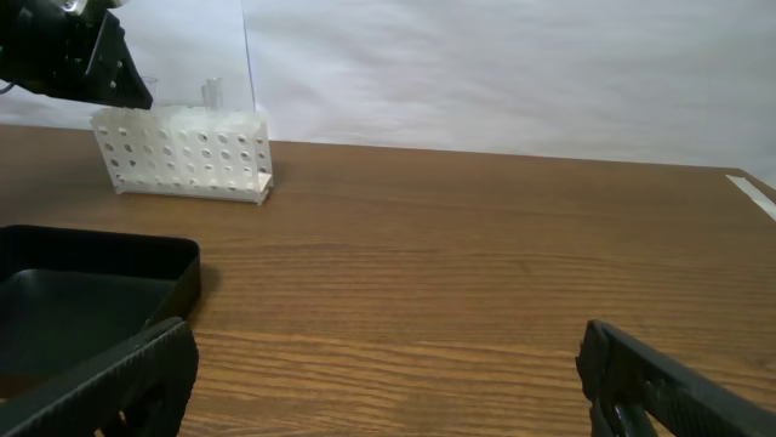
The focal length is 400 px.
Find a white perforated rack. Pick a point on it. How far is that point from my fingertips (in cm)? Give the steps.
Where the fingertips would meet: pixel (387, 344), depth ≈ 9.9 cm
White perforated rack: pixel (182, 151), depth ≈ 43.7 cm
Forward = object depth − fingertip depth = 43.7 − 9.9 = 33.8 cm
Right of the fingertips ≈ -22.5 cm
Down from the fingertips ≈ -10.9 cm
Total distance = √(forward² + right² + down²) = √(33.8² + (-22.5)² + (-10.9)²) = 42.0 cm
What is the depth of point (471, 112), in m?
0.590
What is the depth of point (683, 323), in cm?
34.0
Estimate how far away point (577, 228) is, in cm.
45.7
